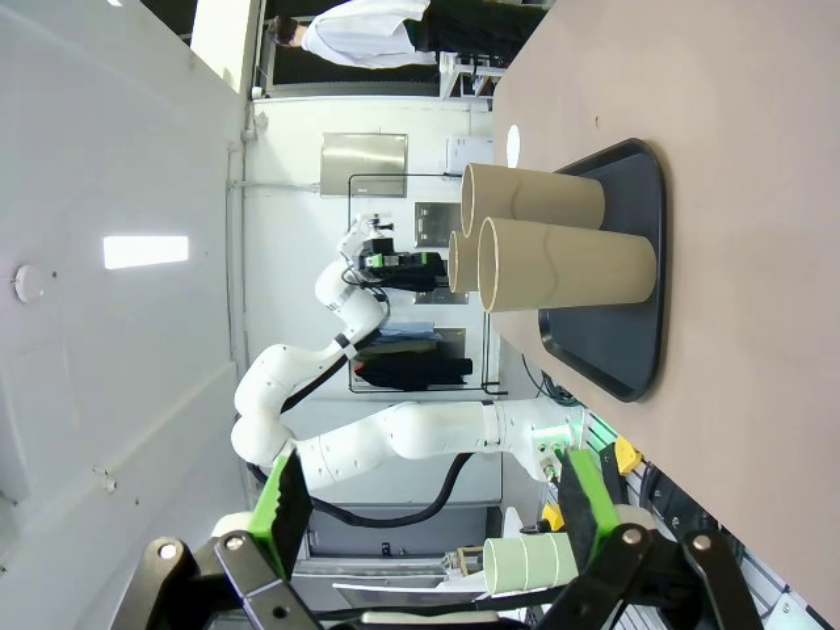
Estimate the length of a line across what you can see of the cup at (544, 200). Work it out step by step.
Actual size ~ 16.7 cm
Opposite edges: (462, 200), (604, 200)
Size in pixels = 604 - 462 = 142 px
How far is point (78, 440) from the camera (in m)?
1.777
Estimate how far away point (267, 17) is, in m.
4.044
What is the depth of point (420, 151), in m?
4.141
